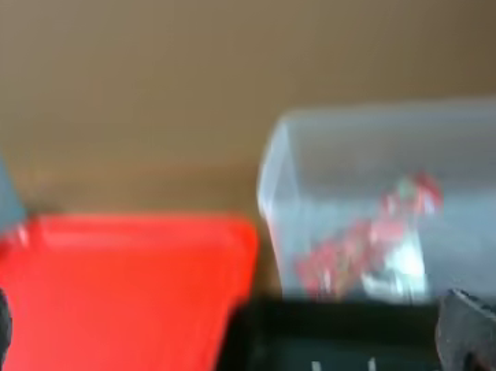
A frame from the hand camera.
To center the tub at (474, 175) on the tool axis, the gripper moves 24.3 centimetres right and 13.4 centimetres down.
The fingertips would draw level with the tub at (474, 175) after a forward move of 31.1 centimetres.
